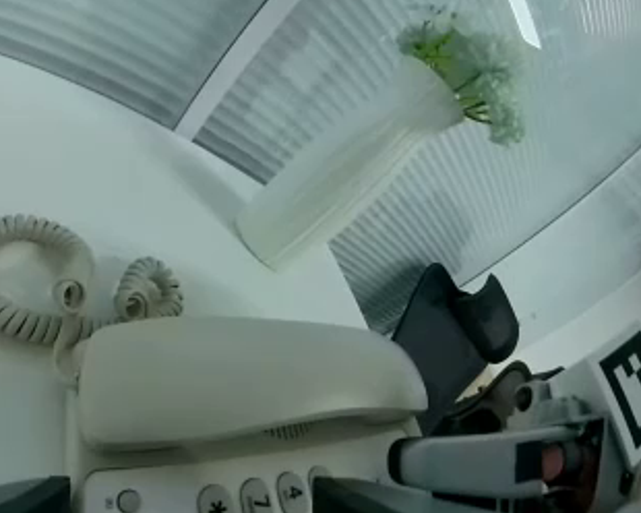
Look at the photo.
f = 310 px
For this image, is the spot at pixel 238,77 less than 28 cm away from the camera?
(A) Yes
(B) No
B

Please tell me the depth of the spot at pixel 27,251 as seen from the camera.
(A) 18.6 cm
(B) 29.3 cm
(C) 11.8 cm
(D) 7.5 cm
C

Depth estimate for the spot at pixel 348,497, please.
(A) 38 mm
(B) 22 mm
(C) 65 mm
C

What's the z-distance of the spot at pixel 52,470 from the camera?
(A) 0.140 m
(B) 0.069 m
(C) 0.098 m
B

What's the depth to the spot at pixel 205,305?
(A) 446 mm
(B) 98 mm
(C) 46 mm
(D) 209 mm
D

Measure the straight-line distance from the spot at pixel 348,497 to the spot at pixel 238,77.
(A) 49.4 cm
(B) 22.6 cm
A

